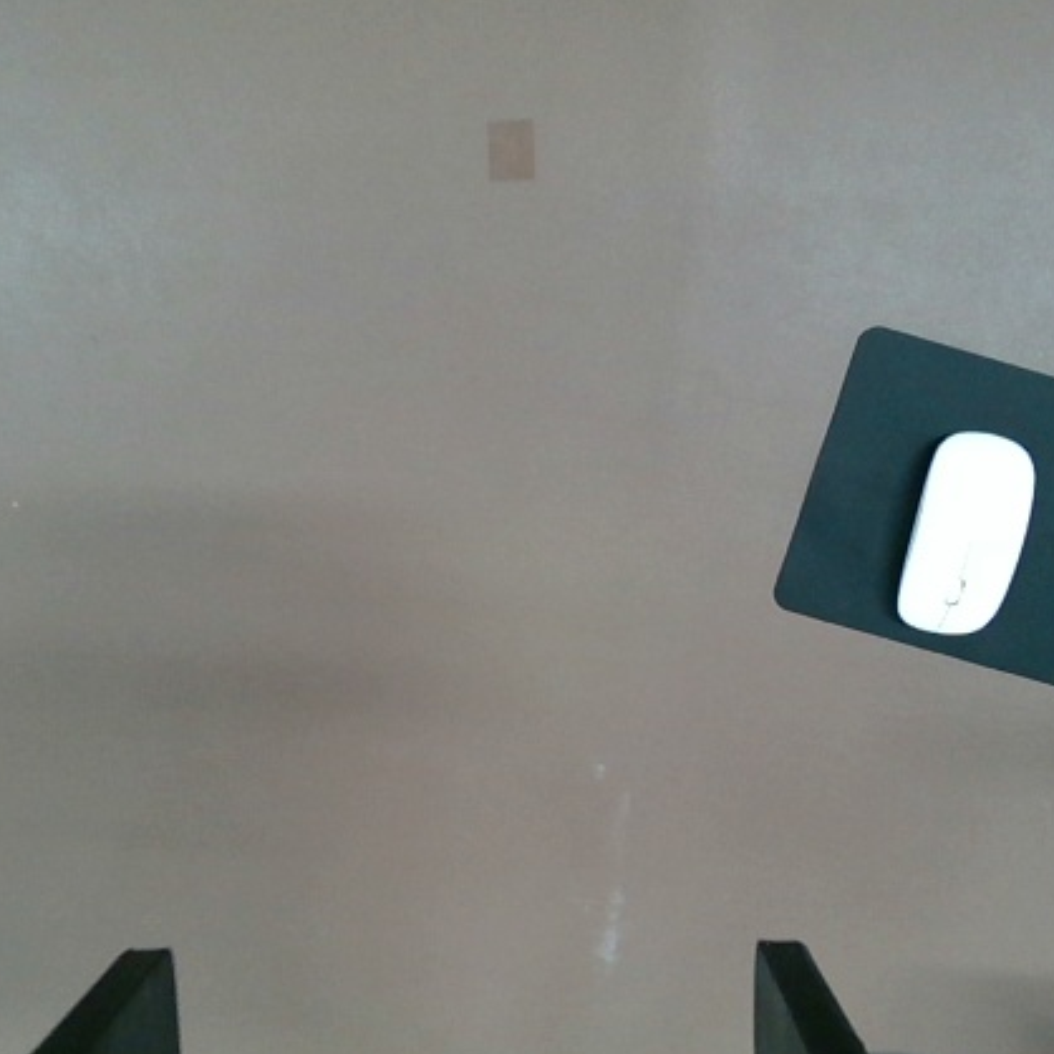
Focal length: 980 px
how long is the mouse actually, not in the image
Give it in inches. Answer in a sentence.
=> Physically, the mouse is about 4.3 in in length.
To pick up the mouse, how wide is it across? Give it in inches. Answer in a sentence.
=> Width-wise, the mouse comes in at 2.3 in.
